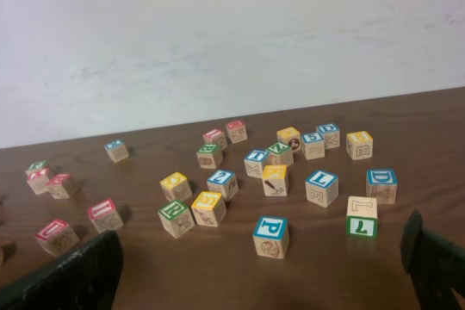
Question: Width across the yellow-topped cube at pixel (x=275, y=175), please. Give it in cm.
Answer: About 3 centimeters

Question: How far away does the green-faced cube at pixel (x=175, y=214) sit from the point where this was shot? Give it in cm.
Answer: About 33 centimeters

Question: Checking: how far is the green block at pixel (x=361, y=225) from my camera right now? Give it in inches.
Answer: About 11 inches

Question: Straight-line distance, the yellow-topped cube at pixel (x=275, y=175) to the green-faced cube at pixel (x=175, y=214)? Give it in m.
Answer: About 0.13 meters

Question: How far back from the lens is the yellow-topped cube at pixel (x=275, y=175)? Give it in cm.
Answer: About 36 centimeters

